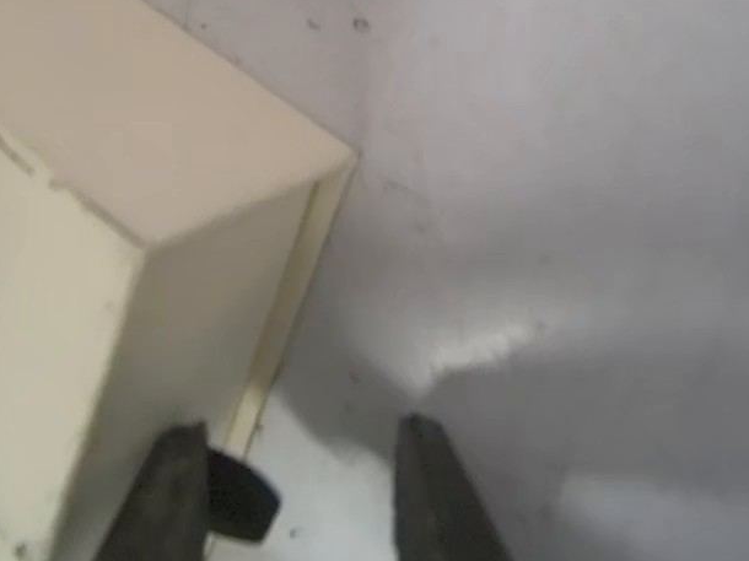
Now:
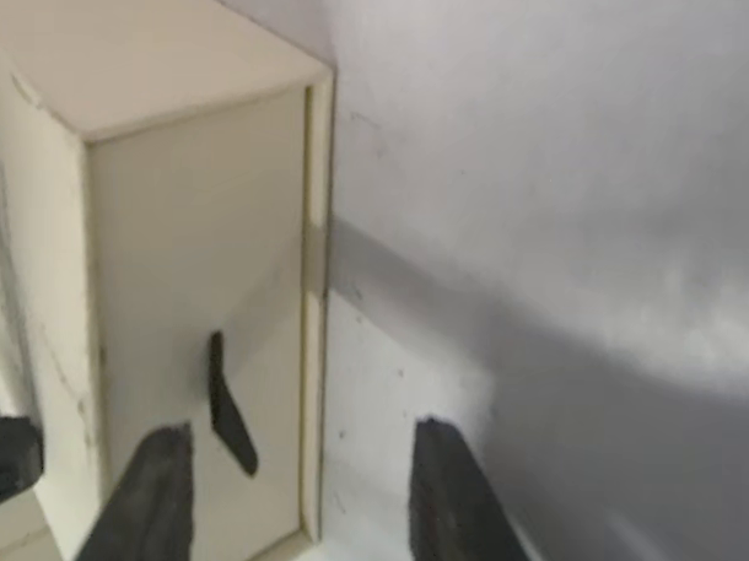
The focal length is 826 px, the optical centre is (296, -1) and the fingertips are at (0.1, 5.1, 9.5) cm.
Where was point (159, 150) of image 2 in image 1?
[202, 249]
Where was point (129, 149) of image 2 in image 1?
[180, 253]
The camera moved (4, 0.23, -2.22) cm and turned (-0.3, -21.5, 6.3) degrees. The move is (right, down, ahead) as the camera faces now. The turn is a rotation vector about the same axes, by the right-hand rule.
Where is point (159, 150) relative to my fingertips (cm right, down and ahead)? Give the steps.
In image 1: (202, 249)
Lens distortion: small
Without the rotation = (202, 249) rotated by (0.3, 21.5, -6.3) degrees = (546, 244)
Parallax in x = 546 - 159 = 387 px
Pixels from centre = 546 - 296 = 250 px
Depth = (focal length * move right - pixels from centre * move ahead) / parallax = (826 * 4 - 250 * (-2.22)) / 387 = (3304 - (-555)) / 387 = 3859 / 387 = 10.0 cm
Right of the camera = (x - centre x) * depth / focal length = (159 - 296) * 10.0 / 826 = -1.7 cm
Down from the camera = (y - centre y) * depth / focal length = (150 - (-1)) * 10.0 / 826 = 1.8 cm
From the fingertips = (right, down, depth) - fingertips = (-1.7, 1.8, 10.0) - (0.1, 5.1, 9.5) = (-1.8, -3.3, 0.5) cm
Between the fingers? no
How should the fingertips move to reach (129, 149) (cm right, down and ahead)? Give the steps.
In image 1: (180, 253)
Lens distortion: small
Without the rotation = (180, 253) rotated by (0.3, 21.5, -6.3) degrees = (523, 248)
Parallax in x = 523 - 129 = 394 px
Pixels from centre = 523 - 296 = 227 px
Depth = (focal length * move right - pixels from centre * move ahead) / parallax = (826 * 4 - 227 * (-2.22)) / 394 = (3304 - (-503.94)) / 394 = 3807.94 / 394 = 9.7 cm
Right of the camera ≈ -1.9 cm
Down from the camera ≈ 1.6 cm
From the fingertips = (right, down, depth) - fingertips = (-1.9, 1.6, 9.7) - (0.1, 5.1, 9.5) = (-2.0, -3.5, 0.2) cm
Between the fingers? no
